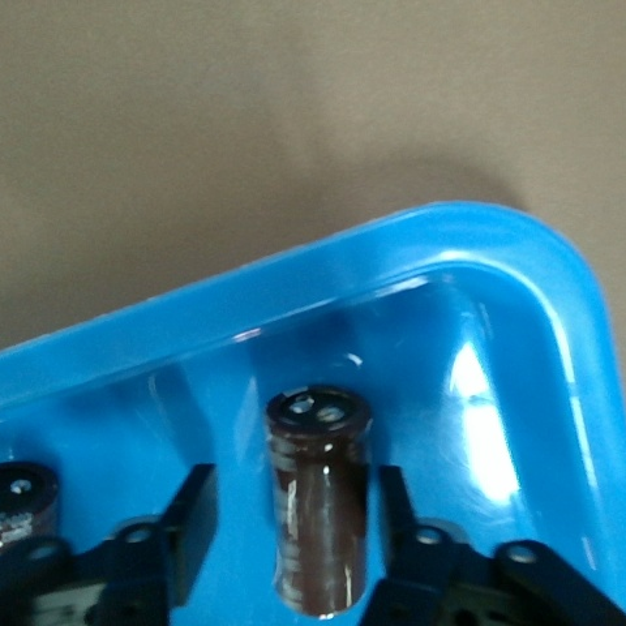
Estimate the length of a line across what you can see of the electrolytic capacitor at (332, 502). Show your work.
True span ≈ 2.5 cm
Endpoints: (277, 502), (367, 502)
Span in the image = 367 - 277 = 90 px
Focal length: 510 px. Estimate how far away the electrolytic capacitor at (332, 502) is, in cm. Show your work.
Distance = focal length × true span / span in the image = 510 × 2.5 / 90 = 14.2 cm
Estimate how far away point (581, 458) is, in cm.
12.4
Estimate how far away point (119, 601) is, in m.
0.09
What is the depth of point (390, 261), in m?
0.11
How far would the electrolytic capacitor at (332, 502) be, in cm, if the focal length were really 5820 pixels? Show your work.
Distance = focal length × true span / span in the image = 5820 × 2.5 / 90 = 161.7 cm
